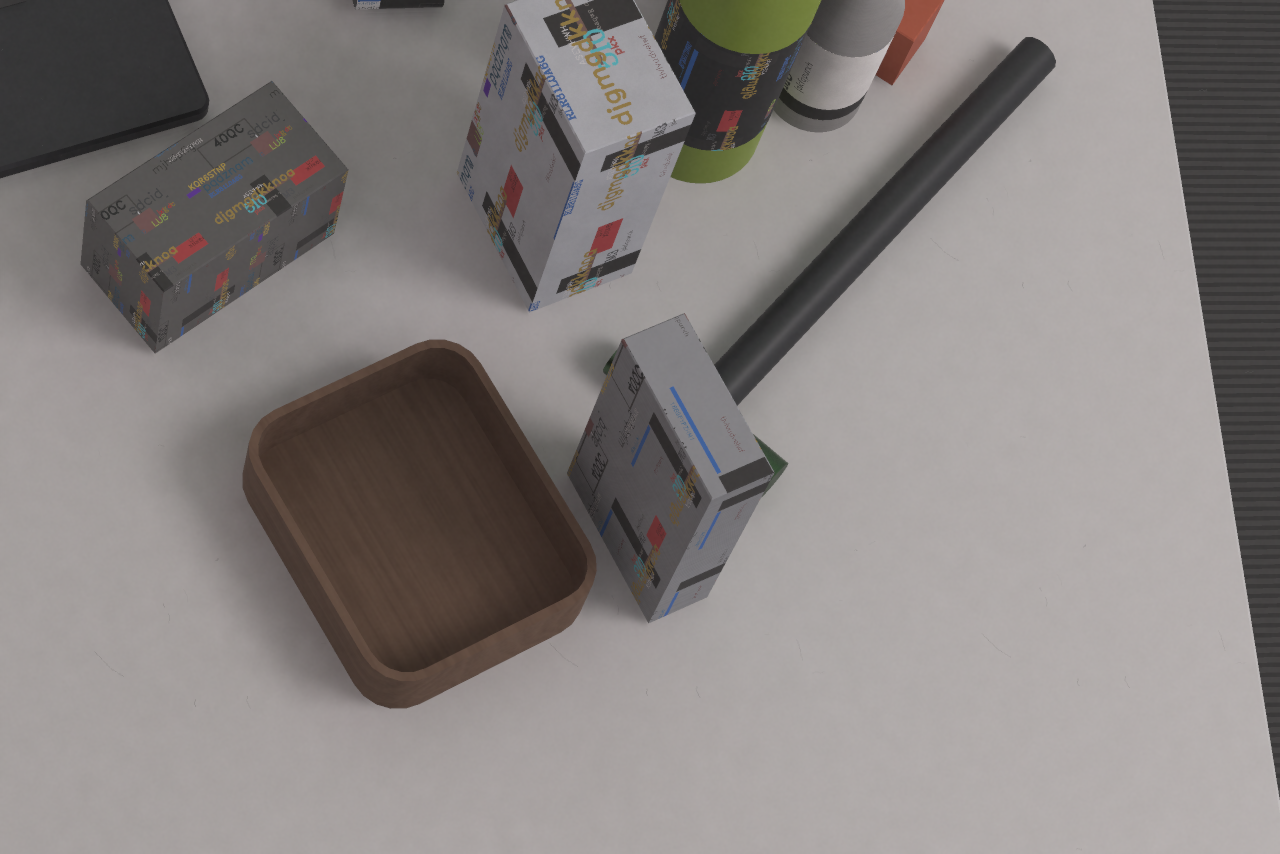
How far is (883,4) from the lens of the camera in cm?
200.7

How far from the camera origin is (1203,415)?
2.081m

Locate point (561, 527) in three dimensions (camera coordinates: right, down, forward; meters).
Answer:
(-0.041, 0.053, 1.951)

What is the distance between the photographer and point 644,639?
1.968 metres

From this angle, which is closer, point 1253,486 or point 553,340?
point 553,340

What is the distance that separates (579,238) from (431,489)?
0.512 ft

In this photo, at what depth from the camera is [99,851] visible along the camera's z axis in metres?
1.869

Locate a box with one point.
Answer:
(668,468)

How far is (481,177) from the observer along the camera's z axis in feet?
6.634

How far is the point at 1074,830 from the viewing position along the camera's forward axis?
6.455 ft

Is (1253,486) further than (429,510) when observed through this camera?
Yes

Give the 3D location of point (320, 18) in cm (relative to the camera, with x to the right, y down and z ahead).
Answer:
(-18.0, -23.0, 208.3)

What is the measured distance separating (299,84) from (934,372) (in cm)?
38.9

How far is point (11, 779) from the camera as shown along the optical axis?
187.6 cm

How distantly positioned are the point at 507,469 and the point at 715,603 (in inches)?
5.24

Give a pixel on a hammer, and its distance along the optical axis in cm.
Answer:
[879, 225], 206.4 cm

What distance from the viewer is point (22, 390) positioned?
1961mm

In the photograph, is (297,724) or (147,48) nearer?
(297,724)

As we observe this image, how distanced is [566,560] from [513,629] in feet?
0.234
